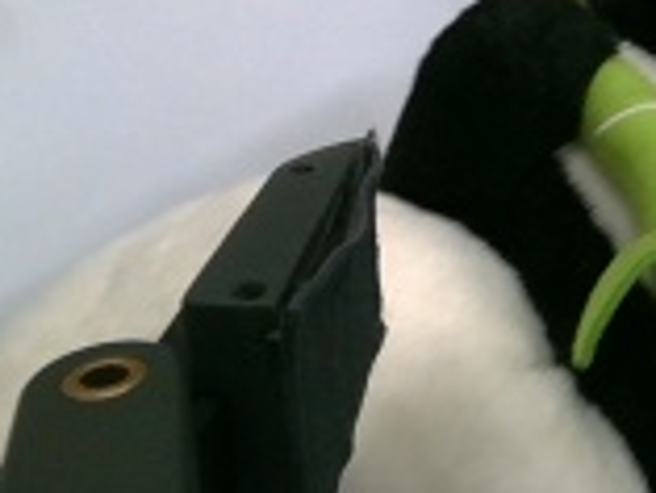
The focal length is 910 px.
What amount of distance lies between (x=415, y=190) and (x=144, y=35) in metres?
0.17

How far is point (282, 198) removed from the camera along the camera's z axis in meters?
0.09

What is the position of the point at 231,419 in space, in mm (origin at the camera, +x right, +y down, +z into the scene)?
(-7, 13, 75)

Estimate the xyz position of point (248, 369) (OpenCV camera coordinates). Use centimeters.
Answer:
(-0.6, 0.9, 7.4)

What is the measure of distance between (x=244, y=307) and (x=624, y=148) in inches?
4.50

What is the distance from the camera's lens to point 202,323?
0.07 m

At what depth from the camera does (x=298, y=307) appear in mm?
74

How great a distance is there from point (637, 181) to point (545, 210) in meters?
0.02

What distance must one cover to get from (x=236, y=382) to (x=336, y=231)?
20mm

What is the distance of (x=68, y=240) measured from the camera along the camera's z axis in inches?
10.83

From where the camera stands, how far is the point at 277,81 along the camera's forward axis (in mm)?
316

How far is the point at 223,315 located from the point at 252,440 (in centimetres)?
1.1

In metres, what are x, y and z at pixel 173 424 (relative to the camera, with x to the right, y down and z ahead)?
(-0.010, 0.012, 0.067)

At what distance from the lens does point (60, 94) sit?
305 millimetres

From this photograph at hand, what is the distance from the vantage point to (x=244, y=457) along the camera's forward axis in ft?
0.25

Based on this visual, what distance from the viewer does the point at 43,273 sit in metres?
0.27

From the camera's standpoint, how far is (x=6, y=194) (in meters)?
0.28
